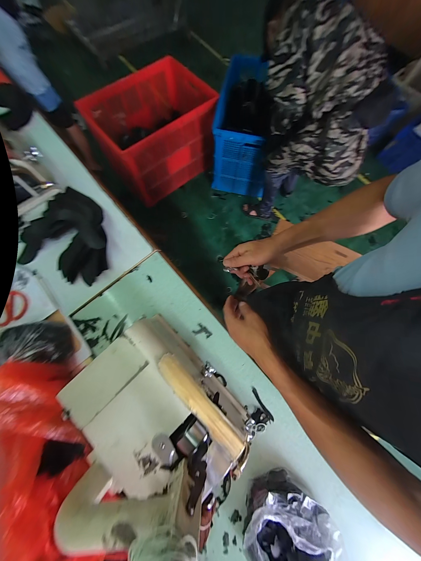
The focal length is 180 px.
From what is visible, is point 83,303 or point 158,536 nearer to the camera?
point 158,536

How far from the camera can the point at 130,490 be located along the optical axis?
0.344m

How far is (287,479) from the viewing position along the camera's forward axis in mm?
446

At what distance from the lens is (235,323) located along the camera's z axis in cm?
35.3

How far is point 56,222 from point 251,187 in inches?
56.02

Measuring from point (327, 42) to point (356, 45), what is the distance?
12.2 centimetres

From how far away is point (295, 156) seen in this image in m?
1.070

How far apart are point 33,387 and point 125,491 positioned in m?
0.281

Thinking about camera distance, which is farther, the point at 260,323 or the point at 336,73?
the point at 336,73

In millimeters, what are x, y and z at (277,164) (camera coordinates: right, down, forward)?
(423, -736, 1149)

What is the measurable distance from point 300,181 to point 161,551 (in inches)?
82.07

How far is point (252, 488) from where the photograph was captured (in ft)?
1.427

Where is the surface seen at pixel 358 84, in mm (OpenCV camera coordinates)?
(662, -880, 813)

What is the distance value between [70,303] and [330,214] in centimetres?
72.7

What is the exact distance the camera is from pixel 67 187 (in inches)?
26.34

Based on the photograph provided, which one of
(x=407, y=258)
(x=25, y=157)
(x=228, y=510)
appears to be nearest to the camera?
(x=407, y=258)

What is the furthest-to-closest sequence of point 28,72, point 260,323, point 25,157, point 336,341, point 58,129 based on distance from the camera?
point 58,129, point 28,72, point 25,157, point 260,323, point 336,341

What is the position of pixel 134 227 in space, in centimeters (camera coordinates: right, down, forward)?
(-26.4, -18.5, 63.3)

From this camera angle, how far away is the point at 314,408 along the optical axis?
0.258m

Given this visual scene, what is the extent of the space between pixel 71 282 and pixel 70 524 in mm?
525

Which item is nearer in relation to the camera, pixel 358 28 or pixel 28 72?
pixel 358 28

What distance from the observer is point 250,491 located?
1.421 ft

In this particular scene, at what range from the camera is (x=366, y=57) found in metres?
0.802
